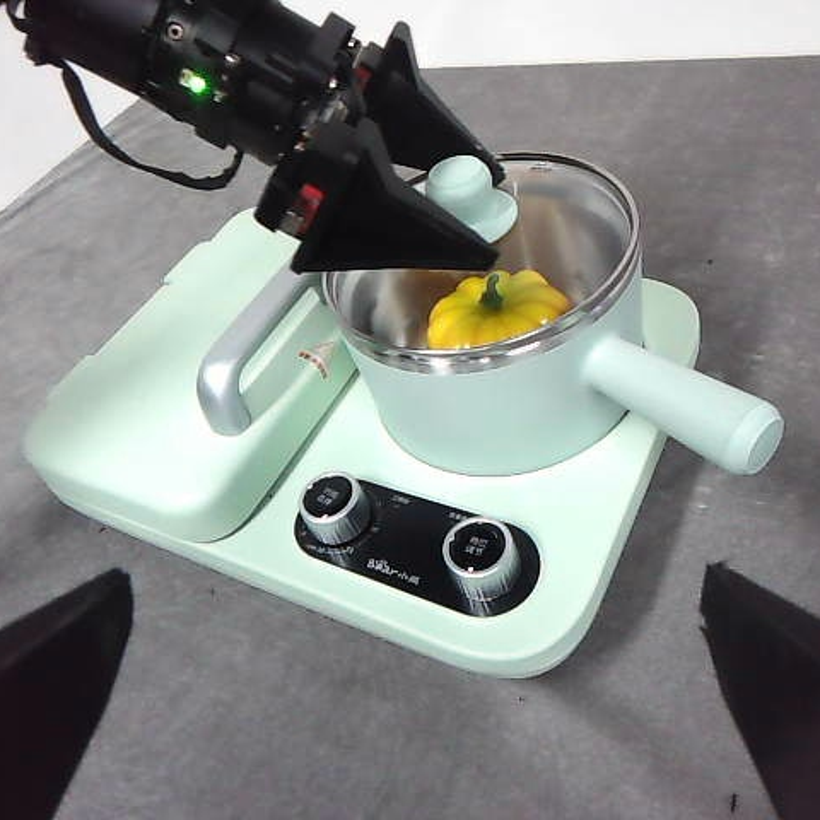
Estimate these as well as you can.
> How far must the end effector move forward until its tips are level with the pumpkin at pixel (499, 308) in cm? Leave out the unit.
29.0
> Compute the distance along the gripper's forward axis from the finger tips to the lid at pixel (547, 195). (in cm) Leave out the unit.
31.1
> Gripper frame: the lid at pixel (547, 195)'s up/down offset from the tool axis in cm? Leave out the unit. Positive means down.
-3.0
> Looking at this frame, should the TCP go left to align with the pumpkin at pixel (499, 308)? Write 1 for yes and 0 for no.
0
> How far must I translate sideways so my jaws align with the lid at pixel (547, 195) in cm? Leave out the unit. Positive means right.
6.9
